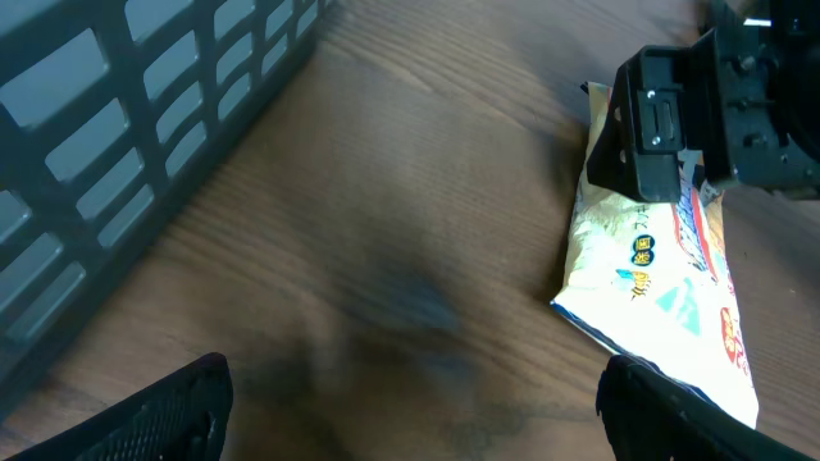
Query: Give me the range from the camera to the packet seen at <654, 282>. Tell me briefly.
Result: The camera is 0.204 metres from the packet seen at <654, 282>.
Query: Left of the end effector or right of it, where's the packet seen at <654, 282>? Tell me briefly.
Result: My answer: right.
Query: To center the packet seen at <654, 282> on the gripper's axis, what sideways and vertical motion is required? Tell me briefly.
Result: Move the gripper 0.120 metres right and 0.040 metres down.
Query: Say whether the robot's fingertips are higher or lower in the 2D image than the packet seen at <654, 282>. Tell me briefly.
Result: The robot's fingertips are lower in the 2D image.
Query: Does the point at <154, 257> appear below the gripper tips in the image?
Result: No.
